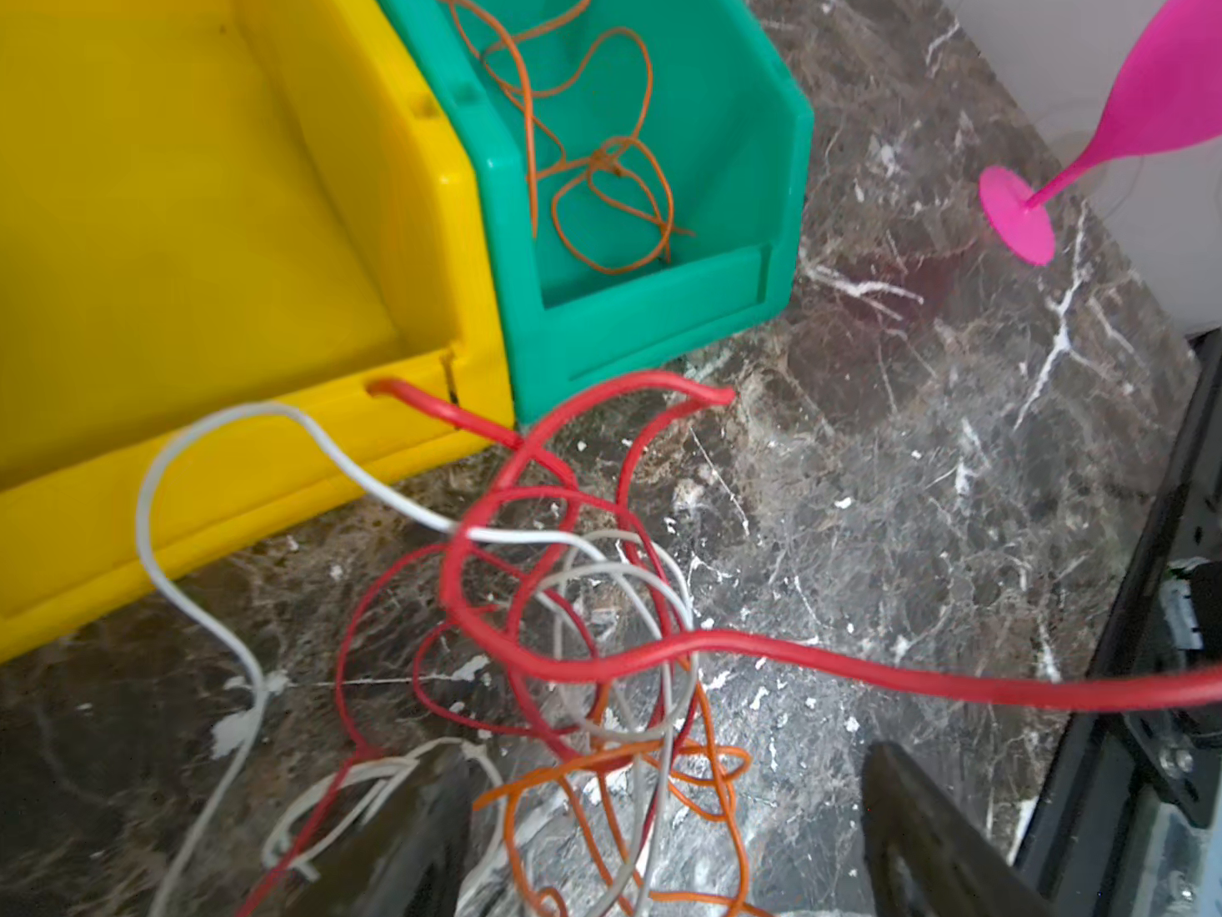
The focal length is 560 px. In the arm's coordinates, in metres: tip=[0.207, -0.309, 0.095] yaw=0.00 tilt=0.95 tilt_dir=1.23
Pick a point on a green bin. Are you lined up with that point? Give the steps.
Green bin: at (653, 330)
Spot straight below the gripper: (560, 752)
Gap right in the picture ≈ 0.015 m
Gap up in the picture ≈ 0.116 m
Picture right, in the arm's axes = (cos(yaw), sin(yaw)) = (cos(0.00), sin(0.00)) = (1.000, 0.000)
Picture up, in the arm's axes = (-sin(yaw), cos(yaw)) = (0.000, 1.000)
Move = gap right × picture right + gap up × picture up = 0.015 × (1.000, 0.000) + 0.116 × (0.000, 1.000) = (0.015, 0.116) m
Goal = tip + move = (0.207, -0.309) + (0.015, 0.116) = (0.222, -0.193) m
Distance to move = √(0.015² + 0.116²) = 0.117 m
Lined up (within 0.02 m)? 0.117 ≥ 0.02, so no
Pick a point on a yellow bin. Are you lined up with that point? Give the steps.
Yellow bin: at (91, 217)
Spot straight below the gripper: (560, 752)
Gap right in the picture ≈ -0.140 m
Gap up in the picture ≈ 0.129 m
Picture right, in the arm's axes = (cos(yaw), sin(yaw)) = (cos(0.00), sin(0.00)) = (1.000, 0.000)
Picture up, in the arm's axes = (-sin(yaw), cos(yaw)) = (0.000, 1.000)
Move = gap right × picture right + gap up × picture up = -0.140 × (1.000, 0.000) + 0.129 × (0.000, 1.000) = (-0.140, 0.129) m
Goal = tip + move = (0.207, -0.309) + (-0.140, 0.129) = (0.067, -0.180) m
Distance to move = √((-0.140)² + 0.129²) = 0.190 m
Lined up (within 0.02 m)? 0.190 ≥ 0.02, so no
